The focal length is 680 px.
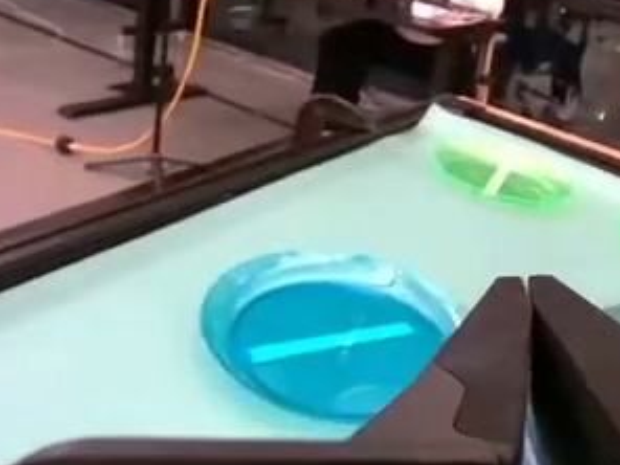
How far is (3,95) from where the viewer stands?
9.213 ft

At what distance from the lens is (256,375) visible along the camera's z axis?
356 mm

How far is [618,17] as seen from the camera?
2.98m

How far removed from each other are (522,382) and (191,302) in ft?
1.16

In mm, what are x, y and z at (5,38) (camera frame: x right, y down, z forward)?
(-1371, -901, 3423)

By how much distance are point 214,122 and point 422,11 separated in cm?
109.0

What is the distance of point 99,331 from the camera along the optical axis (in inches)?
14.96

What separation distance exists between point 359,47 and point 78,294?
2.31m

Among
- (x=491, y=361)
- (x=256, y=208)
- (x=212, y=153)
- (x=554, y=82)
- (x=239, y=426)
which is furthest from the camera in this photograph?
(x=554, y=82)

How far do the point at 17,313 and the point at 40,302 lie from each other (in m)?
0.01

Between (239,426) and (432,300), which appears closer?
(239,426)

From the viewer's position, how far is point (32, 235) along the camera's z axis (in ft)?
1.40

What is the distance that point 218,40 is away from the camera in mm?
3820

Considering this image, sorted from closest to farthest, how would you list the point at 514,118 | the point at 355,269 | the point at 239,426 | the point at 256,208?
the point at 239,426 < the point at 355,269 < the point at 256,208 < the point at 514,118

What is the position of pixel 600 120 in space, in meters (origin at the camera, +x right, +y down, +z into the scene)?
(1.441, -0.555, 3.160)

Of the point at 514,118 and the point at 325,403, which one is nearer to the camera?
the point at 325,403

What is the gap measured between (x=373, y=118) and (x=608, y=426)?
652 millimetres

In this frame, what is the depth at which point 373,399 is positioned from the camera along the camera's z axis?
1.155 feet

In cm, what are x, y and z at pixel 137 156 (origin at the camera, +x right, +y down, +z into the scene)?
(-58.0, -27.0, 252.3)

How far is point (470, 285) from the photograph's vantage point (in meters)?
0.47

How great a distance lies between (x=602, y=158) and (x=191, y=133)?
2171mm

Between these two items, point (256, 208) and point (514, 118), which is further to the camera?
point (514, 118)

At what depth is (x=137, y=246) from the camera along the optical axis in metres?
0.45
